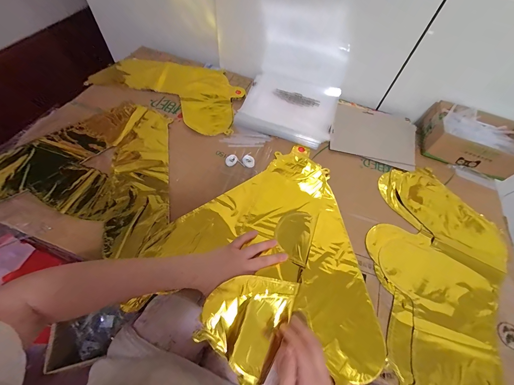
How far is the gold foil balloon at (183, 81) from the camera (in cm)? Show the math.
Edge pixels: (92, 74), (230, 133)
Actual span ≈ 37.7 cm
Span in the image = sqrt((230 - 92)^2 + (133 - 74)^2) = 150 px
Focal length ≈ 230 px
Distance from the camera = focal length * actual span / span in the image = 230 * 37.7 / 150 = 57.8 cm
